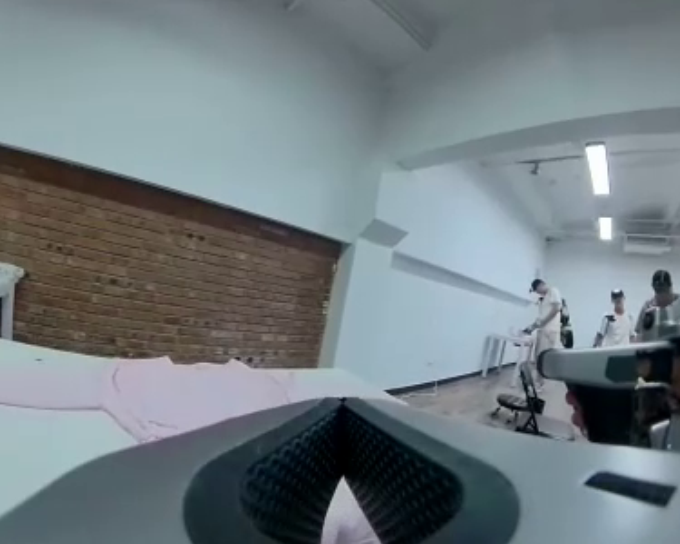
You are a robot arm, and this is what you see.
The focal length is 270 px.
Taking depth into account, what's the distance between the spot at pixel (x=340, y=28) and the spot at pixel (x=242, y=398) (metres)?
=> around 2.59m
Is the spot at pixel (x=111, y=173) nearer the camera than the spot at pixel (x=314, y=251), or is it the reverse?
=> the spot at pixel (x=111, y=173)
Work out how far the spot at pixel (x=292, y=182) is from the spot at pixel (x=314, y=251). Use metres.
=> around 0.56m
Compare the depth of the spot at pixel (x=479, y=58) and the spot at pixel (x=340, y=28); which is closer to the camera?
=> the spot at pixel (x=479, y=58)
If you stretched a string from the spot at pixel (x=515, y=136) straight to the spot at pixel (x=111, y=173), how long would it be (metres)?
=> around 2.28m
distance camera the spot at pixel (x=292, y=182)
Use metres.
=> around 1.78m
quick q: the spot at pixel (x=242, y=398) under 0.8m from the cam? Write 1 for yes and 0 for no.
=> 1
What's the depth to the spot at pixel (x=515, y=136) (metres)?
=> around 1.36m
